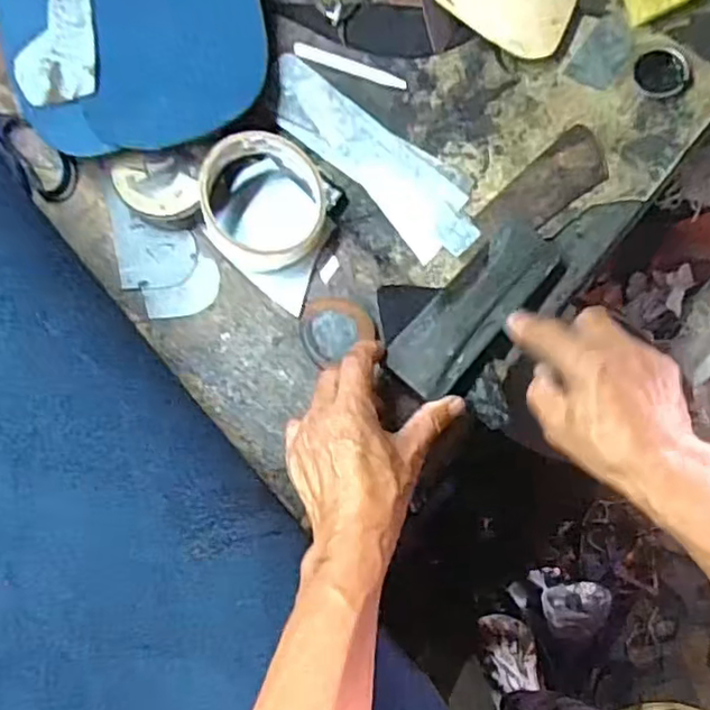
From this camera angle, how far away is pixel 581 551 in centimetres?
122.1

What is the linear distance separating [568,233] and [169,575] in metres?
0.370

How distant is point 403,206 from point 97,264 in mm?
229

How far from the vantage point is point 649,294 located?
2.511ft

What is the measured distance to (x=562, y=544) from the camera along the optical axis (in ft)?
4.029

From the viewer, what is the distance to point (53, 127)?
561 millimetres

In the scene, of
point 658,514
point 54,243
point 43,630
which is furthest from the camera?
point 54,243

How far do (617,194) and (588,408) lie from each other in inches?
8.01

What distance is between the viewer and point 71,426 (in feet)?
1.437

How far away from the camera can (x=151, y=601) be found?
41.3cm

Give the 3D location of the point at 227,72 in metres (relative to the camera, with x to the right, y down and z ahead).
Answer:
(-0.086, -0.196, 0.554)

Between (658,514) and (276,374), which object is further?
(276,374)

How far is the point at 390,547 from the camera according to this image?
0.389 metres

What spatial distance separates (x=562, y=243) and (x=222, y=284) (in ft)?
0.832

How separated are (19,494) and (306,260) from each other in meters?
0.244

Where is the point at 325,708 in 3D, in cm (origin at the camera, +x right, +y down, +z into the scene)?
(-1.4, 17.0, 30.5)

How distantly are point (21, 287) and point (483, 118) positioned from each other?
351 millimetres

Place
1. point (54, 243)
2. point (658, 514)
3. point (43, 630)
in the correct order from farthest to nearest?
point (54, 243) > point (43, 630) > point (658, 514)

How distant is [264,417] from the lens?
1.619 ft

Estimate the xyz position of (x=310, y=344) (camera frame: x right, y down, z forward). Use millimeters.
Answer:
(-28, -2, 494)

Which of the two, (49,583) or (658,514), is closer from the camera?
(658,514)

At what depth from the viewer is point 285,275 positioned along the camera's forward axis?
51.7cm
